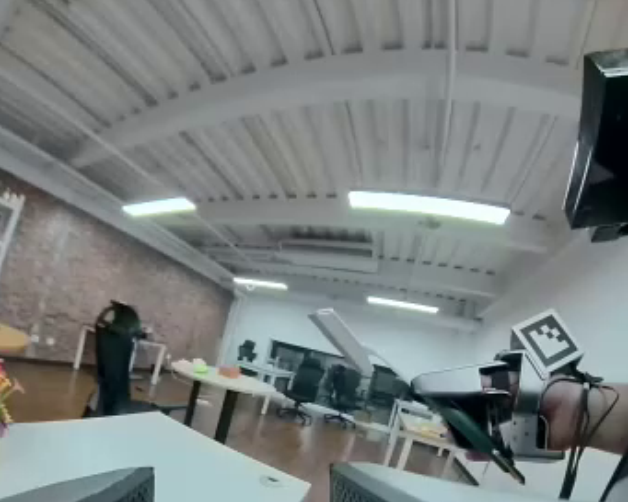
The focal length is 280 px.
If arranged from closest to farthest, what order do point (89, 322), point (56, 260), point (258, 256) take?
point (56, 260) < point (89, 322) < point (258, 256)

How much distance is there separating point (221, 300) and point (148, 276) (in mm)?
1685

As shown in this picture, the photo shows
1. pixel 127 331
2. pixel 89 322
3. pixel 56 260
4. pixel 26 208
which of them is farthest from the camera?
pixel 89 322

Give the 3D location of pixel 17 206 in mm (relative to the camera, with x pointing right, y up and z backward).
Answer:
(-2937, 710, -1945)

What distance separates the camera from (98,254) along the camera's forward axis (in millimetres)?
3499

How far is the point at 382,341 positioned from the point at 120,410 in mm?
5244

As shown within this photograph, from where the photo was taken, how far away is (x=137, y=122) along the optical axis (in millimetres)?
2291

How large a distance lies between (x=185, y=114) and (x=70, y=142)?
2062 mm

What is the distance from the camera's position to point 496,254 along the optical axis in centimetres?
383.9

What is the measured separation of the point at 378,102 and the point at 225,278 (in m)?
4.633

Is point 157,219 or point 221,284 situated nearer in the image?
point 157,219

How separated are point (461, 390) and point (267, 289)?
18.742ft

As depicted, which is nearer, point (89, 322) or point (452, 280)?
point (89, 322)

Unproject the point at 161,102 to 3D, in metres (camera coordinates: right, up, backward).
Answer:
(-1.280, 1.442, -2.274)

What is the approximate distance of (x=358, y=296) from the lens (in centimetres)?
559.7

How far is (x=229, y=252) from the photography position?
5.428 metres

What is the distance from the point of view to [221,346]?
5.434 metres

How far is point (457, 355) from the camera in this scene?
5250mm

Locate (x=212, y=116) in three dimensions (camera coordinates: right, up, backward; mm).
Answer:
(-714, 1063, -2046)

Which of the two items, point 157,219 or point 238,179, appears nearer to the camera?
point 238,179

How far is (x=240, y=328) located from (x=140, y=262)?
8.053 feet

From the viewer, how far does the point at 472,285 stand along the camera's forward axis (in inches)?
176.50

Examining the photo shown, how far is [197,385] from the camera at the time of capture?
2.073 metres
